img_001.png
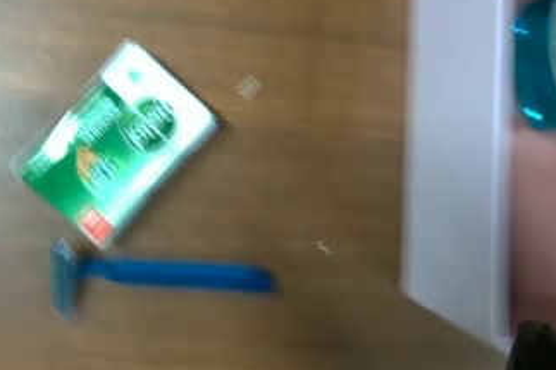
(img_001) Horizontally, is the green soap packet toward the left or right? Left
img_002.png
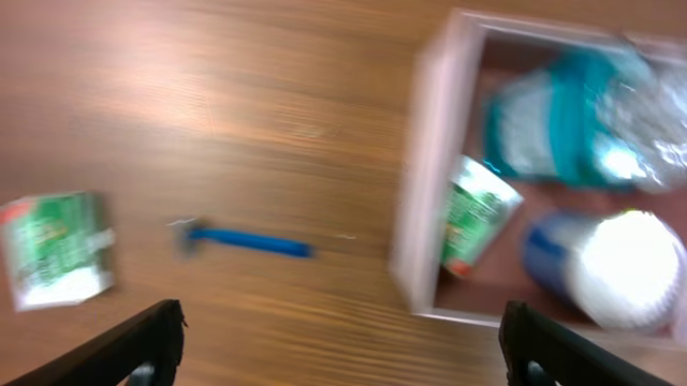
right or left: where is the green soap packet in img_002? Right
